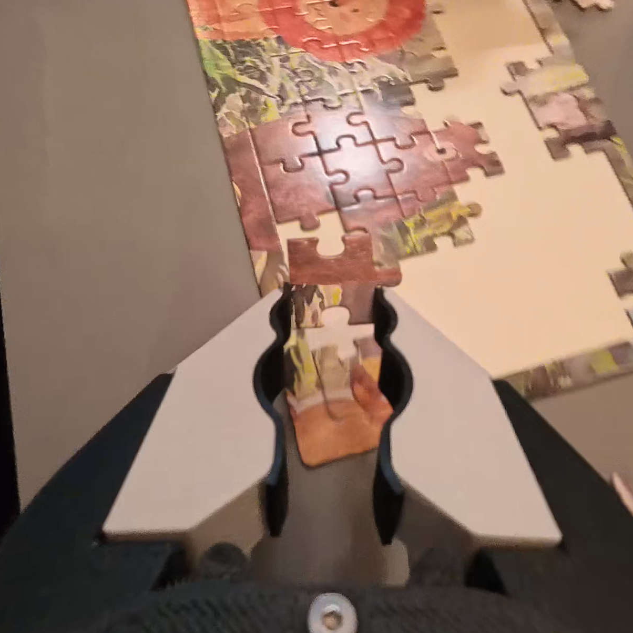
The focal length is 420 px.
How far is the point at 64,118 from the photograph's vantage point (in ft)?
0.76

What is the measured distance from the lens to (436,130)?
0.766 ft

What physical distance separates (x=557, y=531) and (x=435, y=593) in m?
0.02

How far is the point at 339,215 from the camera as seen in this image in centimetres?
21.6

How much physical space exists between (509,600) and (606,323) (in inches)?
7.70

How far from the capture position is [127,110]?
0.23 m

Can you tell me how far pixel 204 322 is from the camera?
198 mm

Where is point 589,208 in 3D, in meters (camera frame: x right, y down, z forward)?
(0.147, -0.058, 0.221)

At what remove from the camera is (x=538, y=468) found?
0.07 m

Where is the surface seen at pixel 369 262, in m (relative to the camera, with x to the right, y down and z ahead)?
(0.026, -0.025, 0.195)

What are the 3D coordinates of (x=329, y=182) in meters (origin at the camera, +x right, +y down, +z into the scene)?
(0.008, -0.069, 0.222)

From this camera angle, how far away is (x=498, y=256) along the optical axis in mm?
211

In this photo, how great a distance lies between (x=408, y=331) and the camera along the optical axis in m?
0.11

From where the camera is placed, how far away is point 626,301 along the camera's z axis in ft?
0.67
